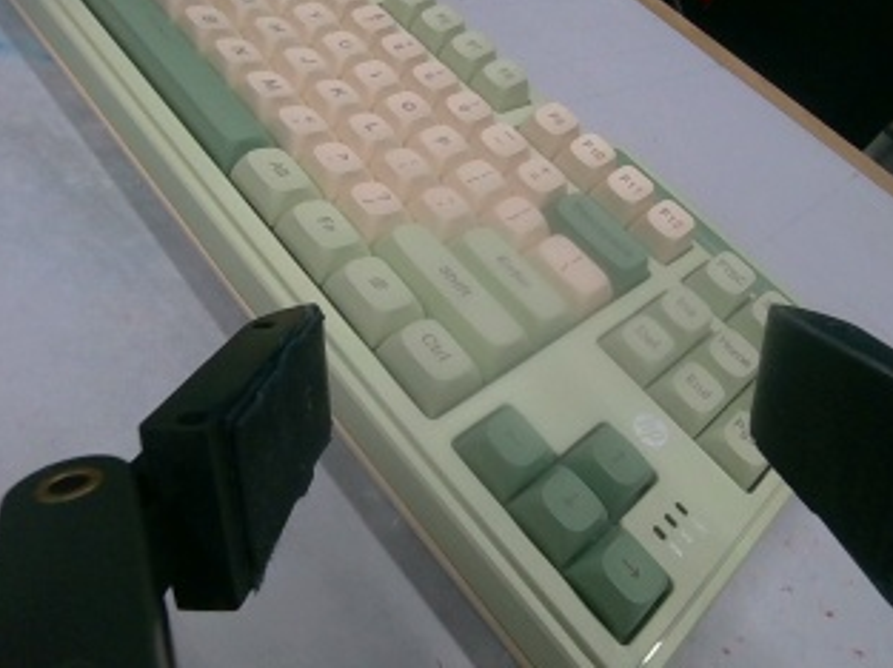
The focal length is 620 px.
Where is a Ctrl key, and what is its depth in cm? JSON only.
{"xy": [432, 366], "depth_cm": 15.0}
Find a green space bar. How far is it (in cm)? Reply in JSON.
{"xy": [184, 78], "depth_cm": 18.6}
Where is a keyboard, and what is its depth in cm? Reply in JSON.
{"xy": [395, 189], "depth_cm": 18.8}
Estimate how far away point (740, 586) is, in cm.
17.5
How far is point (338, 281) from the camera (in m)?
0.16
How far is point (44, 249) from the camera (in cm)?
16.5
